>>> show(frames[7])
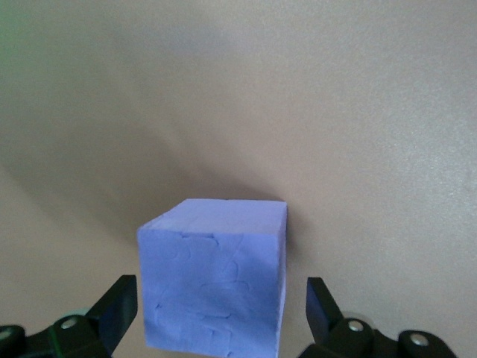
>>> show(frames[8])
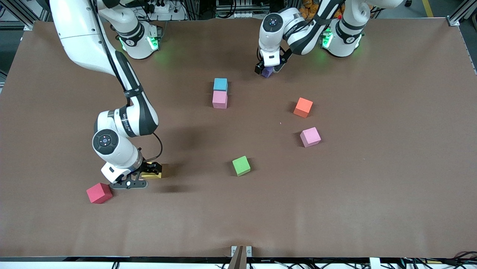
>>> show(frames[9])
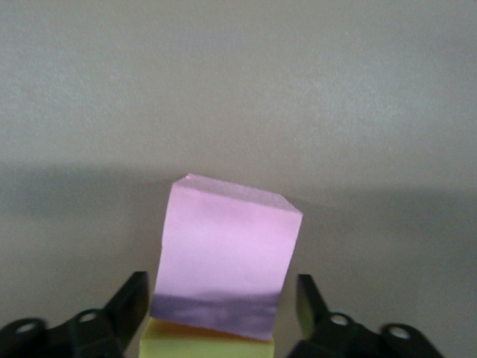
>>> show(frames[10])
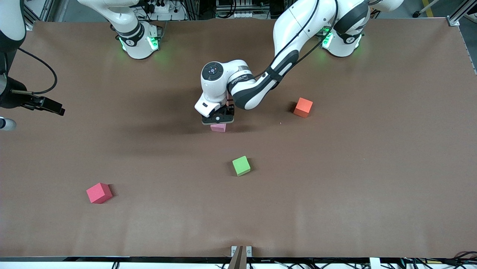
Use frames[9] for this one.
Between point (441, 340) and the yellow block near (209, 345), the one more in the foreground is the yellow block near (209, 345).
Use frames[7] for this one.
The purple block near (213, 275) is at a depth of 11.9 cm.
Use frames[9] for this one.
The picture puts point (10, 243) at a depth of 18.0 cm.
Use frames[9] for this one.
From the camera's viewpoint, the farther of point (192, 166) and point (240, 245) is point (192, 166).
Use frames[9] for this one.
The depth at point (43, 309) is 18.5 cm.
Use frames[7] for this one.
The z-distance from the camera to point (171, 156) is 17.1 cm.
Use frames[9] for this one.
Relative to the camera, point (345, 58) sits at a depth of 17.6 cm.
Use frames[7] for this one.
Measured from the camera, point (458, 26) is 13.2 cm away.
